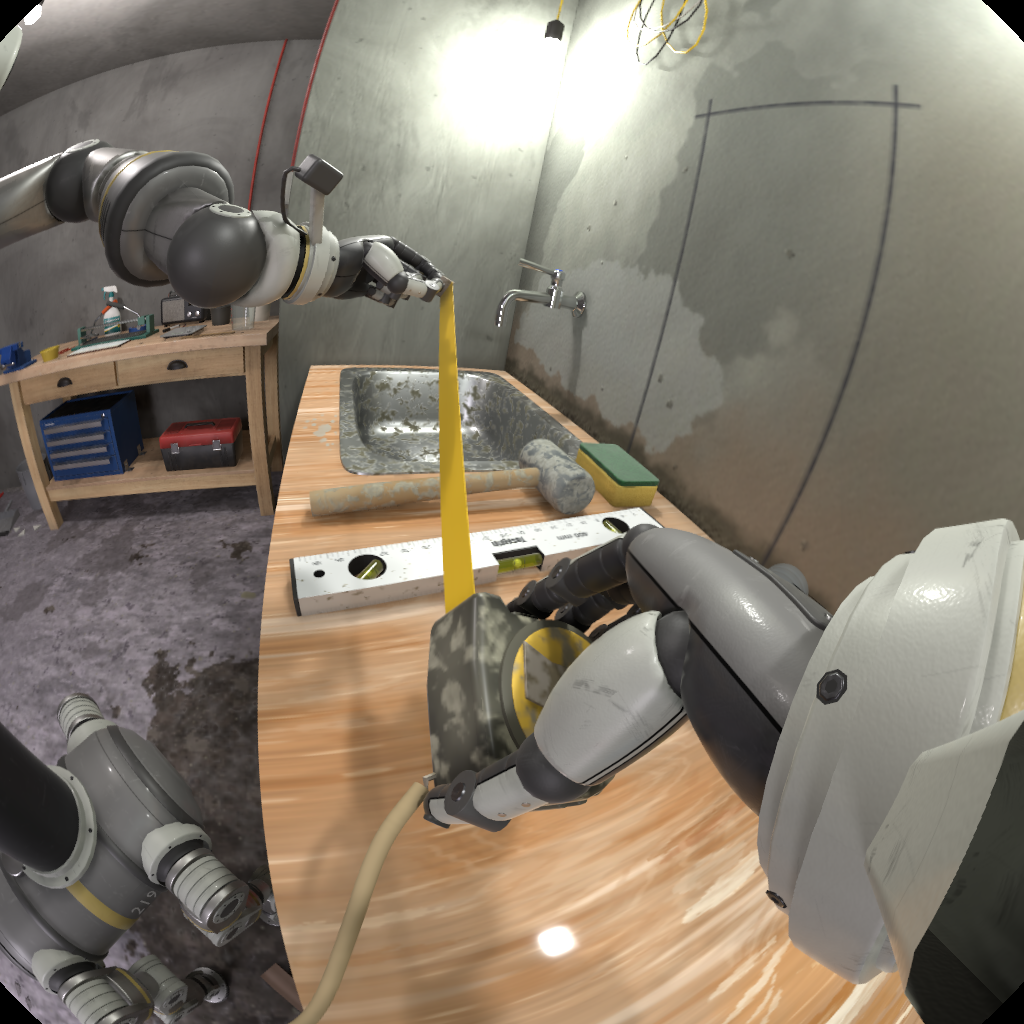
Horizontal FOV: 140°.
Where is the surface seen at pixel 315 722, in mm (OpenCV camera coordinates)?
(-125, 134, 223)

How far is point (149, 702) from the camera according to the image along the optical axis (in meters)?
0.871

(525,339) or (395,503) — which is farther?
(525,339)

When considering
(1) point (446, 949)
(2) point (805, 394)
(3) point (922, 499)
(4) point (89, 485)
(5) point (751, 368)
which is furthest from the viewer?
(4) point (89, 485)

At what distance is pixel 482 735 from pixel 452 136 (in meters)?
1.125

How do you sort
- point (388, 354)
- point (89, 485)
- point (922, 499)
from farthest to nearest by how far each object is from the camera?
1. point (89, 485)
2. point (388, 354)
3. point (922, 499)

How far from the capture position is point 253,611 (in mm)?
1314

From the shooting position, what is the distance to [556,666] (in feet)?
0.440

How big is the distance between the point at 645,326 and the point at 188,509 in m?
2.188

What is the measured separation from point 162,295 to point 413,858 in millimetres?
2554

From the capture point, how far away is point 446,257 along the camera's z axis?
2.886 feet

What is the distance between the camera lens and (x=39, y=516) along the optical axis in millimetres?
1287

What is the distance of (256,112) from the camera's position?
1.105m

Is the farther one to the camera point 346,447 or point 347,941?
point 346,447

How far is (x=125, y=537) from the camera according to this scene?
55.50 inches

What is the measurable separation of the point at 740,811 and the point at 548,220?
42.74 inches

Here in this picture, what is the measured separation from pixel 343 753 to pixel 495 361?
40.76 inches

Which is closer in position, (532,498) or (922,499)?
(922,499)

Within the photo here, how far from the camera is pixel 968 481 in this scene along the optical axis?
20.5 centimetres

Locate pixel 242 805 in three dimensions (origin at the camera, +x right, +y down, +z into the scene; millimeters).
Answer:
(-705, 768, 744)

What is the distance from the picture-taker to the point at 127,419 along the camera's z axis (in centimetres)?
143.3

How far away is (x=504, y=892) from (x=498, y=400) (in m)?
0.937

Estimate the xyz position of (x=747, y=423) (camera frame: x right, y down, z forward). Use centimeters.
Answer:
(28.5, -10.7, 44.4)
